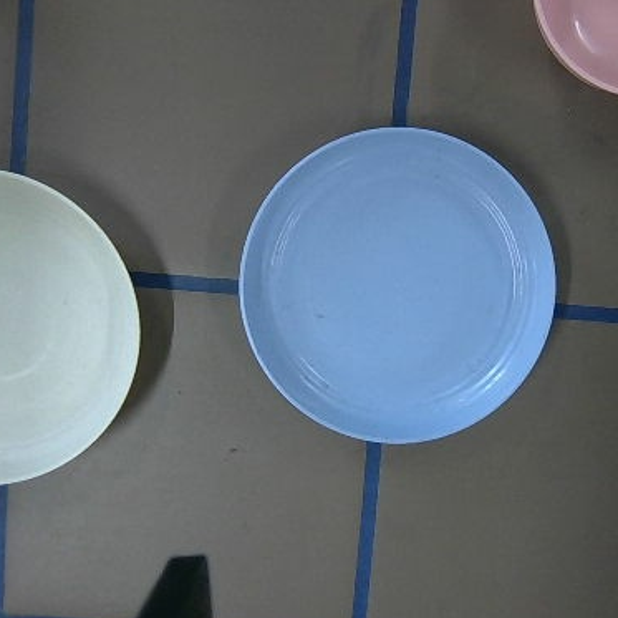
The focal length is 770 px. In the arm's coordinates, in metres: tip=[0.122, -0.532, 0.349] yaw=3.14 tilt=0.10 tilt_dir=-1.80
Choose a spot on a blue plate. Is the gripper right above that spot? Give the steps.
Blue plate: pixel (400, 270)
Where the gripper would land: (391, 372)
Error right in the picture ≈ 0.007 m
Error up in the picture ≈ 0.067 m
Picture right, in the arm's axes = (cos(yaw), sin(yaw)) = (cos(3.14), sin(3.14)) = (-1.000, 0.002)
Picture up, in the arm's axes = (-sin(yaw), cos(yaw)) = (-0.002, -1.000)
Move = error right × picture right + error up × picture up = 0.007 × (-1.000, 0.002) + 0.067 × (-0.002, -1.000) = (-0.007, -0.067) m
Target = tip + move = (0.122, -0.532) + (-0.007, -0.067) = (0.115, -0.599) m
Length of the move = √((-0.007)² + (-0.067)²) = 0.067 m
Lined up (within 0.02 m)? 0.067 ≥ 0.02, so no
